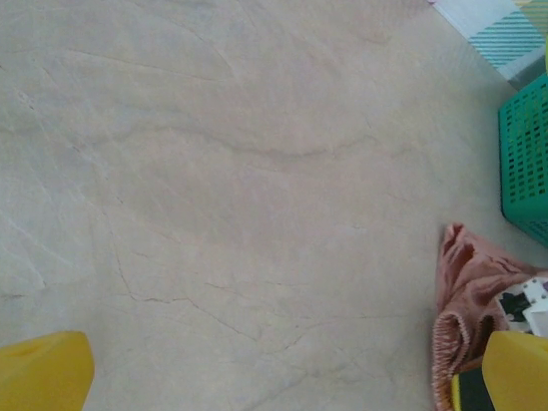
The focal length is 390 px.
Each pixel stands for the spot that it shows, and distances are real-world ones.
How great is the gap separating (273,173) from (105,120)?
0.423ft

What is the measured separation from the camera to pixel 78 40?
251 millimetres

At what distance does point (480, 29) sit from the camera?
0.564 m

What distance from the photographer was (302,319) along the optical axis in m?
0.305

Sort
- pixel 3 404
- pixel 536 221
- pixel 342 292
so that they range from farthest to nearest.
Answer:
1. pixel 536 221
2. pixel 342 292
3. pixel 3 404

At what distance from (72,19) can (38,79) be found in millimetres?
49

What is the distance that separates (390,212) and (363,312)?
10.8 cm

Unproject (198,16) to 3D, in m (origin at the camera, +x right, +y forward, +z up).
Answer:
(-0.060, 0.309, 0.149)

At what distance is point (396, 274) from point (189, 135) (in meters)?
0.236

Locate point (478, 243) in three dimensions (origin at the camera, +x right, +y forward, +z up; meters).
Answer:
(0.249, 0.467, -0.047)

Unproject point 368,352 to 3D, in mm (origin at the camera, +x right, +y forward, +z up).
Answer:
(82, 336, -128)

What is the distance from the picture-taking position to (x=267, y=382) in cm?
27.6

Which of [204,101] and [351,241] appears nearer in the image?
[204,101]

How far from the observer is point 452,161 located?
48.5cm

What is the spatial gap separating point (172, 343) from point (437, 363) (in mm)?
262

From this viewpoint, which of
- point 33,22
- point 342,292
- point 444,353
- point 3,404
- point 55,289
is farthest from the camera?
point 444,353

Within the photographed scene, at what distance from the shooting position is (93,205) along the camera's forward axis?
23.6cm

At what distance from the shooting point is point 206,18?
313 millimetres

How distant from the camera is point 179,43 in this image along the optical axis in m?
0.294

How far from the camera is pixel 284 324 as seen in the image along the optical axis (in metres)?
0.295

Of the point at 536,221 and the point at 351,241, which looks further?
the point at 536,221

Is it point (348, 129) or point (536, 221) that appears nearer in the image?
point (348, 129)

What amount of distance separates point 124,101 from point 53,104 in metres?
0.042
